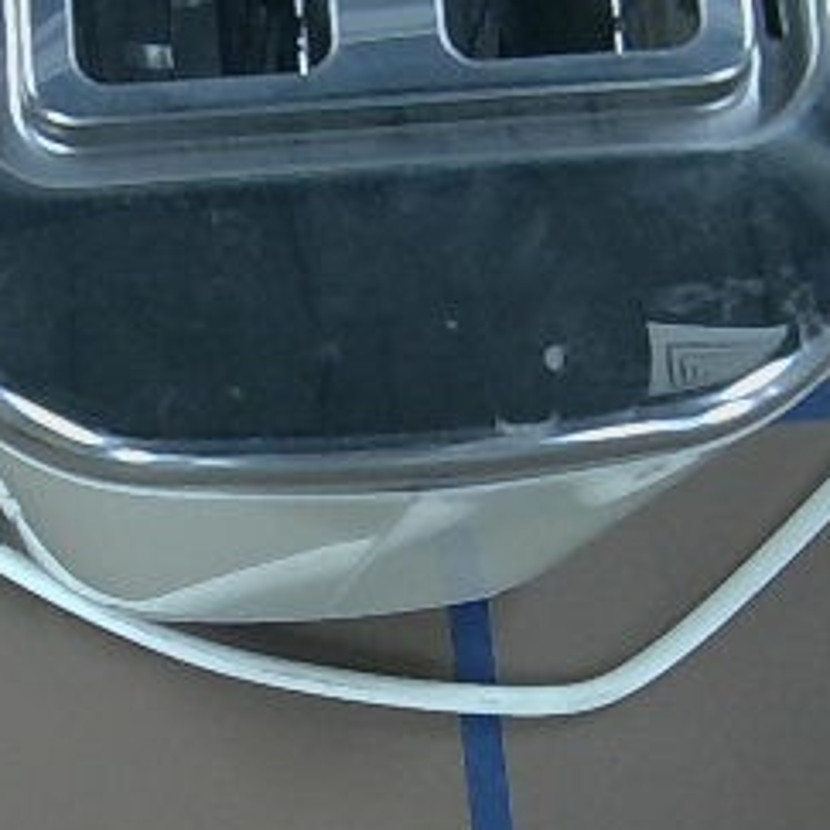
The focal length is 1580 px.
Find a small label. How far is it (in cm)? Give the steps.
Position in the image: (722, 346)
Opposite edges: (650, 358), (770, 358)
Span in the image = 770 - 650 = 120 px
Actual span: about 1.7 cm
Depth = focal length * actual span / span in the image = 1580 * 1.7 / 120 = 22.4 cm
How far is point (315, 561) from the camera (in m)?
0.304
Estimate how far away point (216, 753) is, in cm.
39.5
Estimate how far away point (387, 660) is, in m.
0.398
